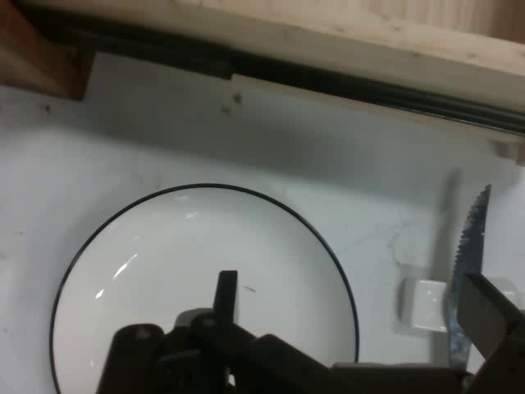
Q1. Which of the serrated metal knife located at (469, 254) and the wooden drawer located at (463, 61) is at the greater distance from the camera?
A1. The serrated metal knife, it's more distant.

